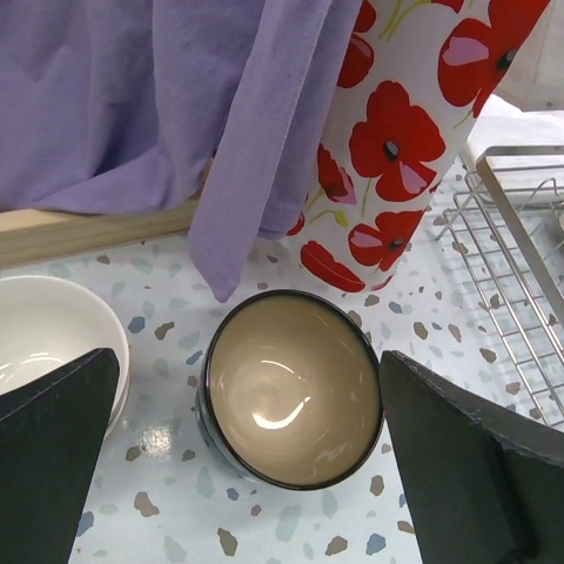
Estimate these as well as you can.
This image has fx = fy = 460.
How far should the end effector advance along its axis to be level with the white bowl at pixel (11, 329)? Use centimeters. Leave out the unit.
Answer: 9.1
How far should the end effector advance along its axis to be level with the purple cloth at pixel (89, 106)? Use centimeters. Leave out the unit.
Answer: 21.5
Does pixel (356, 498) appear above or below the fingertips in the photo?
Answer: Below.
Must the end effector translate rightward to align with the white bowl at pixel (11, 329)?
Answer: Nope.
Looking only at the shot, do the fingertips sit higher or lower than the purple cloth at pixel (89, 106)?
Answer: Lower.
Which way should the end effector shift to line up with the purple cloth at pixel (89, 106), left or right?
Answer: left
